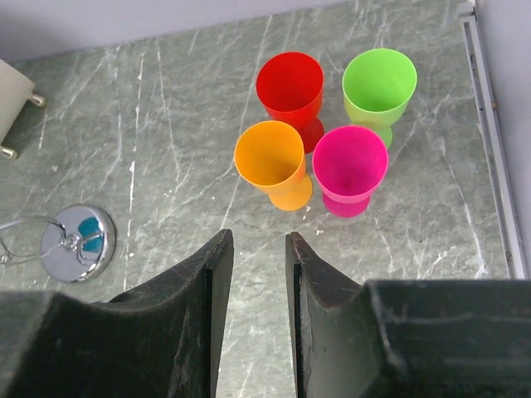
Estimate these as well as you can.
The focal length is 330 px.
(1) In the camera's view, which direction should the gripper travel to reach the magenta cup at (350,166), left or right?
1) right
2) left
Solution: 1
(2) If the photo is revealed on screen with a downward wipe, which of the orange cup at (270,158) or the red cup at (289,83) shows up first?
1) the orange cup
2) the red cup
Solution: 2
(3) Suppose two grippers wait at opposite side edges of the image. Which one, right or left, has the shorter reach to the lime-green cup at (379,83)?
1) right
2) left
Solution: 1
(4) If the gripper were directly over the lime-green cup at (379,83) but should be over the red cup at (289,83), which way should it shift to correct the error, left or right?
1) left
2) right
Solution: 1
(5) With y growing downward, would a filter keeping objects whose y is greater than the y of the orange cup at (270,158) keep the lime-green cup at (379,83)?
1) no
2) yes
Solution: 1
